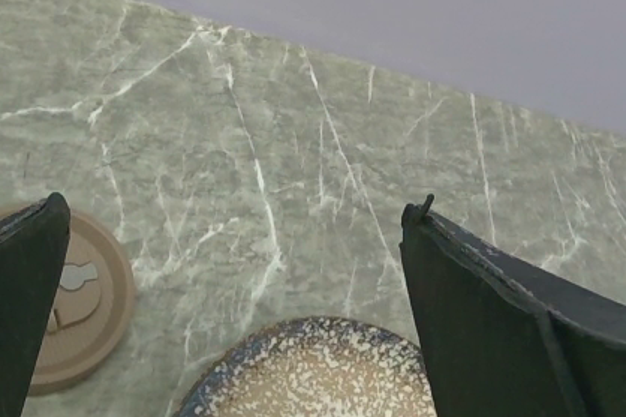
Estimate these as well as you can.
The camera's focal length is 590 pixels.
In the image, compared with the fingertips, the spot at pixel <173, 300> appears lower.
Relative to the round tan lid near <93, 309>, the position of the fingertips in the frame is higher.
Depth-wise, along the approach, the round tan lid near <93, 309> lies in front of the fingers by 7 cm.
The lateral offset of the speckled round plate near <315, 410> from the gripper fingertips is 5 cm to the right.
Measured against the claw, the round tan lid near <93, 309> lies left.
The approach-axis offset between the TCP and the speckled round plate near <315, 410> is 3 cm.
